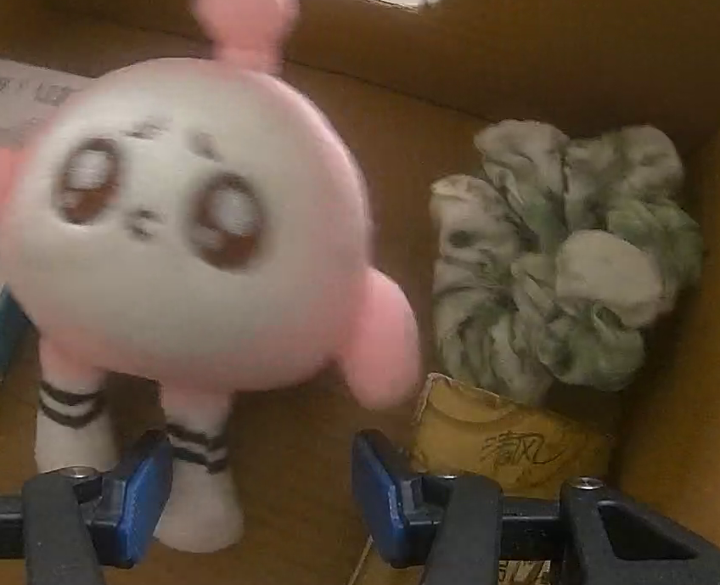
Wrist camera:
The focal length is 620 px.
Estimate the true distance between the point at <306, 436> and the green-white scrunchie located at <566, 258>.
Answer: 8.7 cm
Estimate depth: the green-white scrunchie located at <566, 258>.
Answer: 14.9 cm
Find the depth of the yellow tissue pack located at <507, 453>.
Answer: 15.2 cm
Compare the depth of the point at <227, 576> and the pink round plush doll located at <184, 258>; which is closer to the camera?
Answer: The pink round plush doll located at <184, 258>
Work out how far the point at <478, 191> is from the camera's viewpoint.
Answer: 16.8 cm
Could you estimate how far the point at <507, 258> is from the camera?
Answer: 16.0 cm
